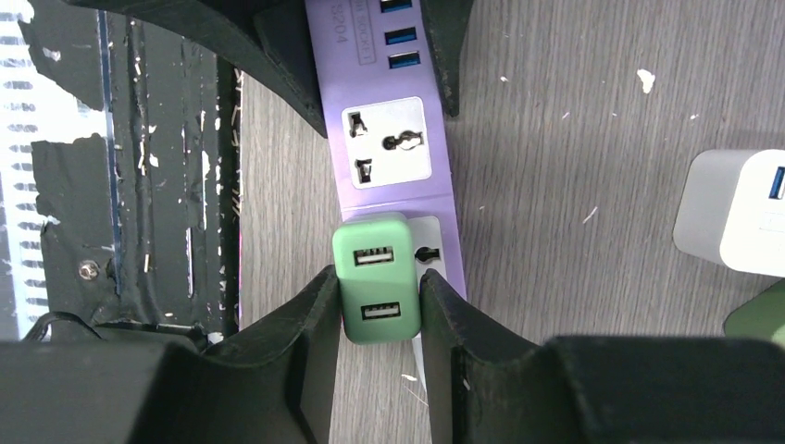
Which is at less depth: the green plug at pixel (371, 240) or the white adapter at pixel (728, 230)?

The green plug

Looking at this photo, what's the depth of the purple power strip at pixel (361, 82)? Give it in centimetres.

16 cm

If you measured the green plug at pixel (371, 240) with a tape, what would you get along its longest side? Give it in centimetres.

4 cm

